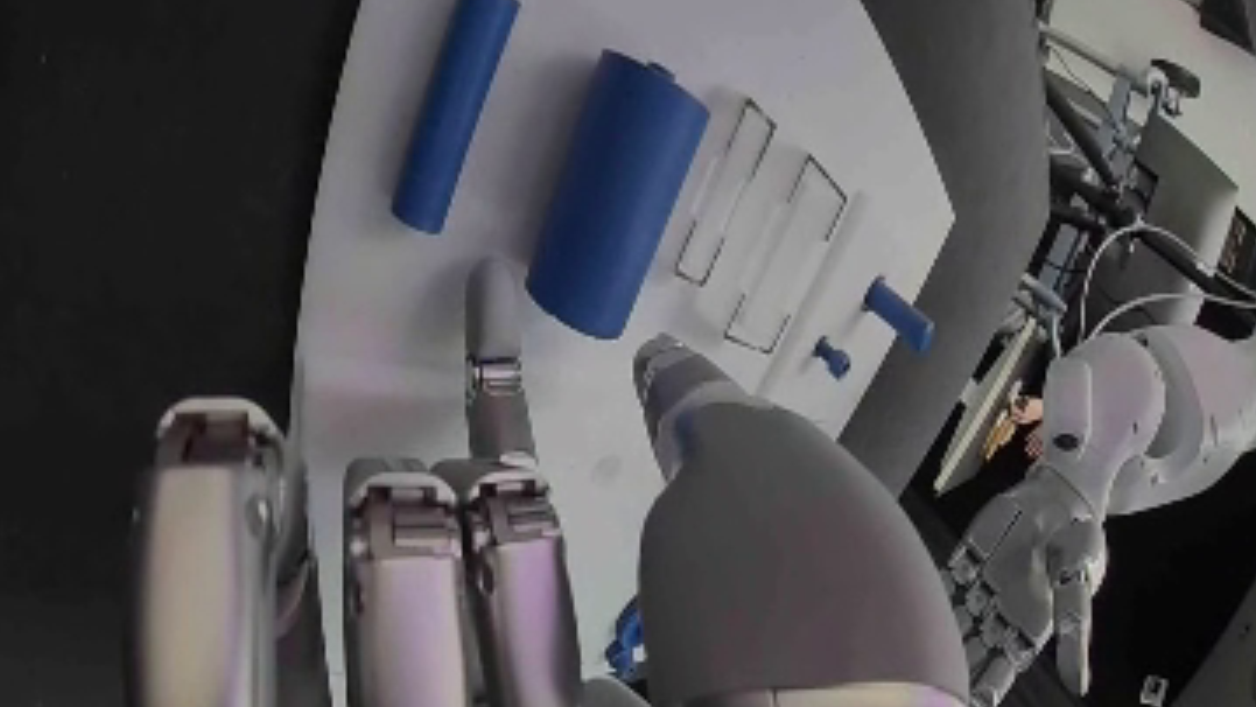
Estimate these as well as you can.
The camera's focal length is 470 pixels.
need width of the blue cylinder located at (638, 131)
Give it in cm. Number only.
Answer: 2.9
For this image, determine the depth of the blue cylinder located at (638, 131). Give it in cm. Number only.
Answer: 10.8
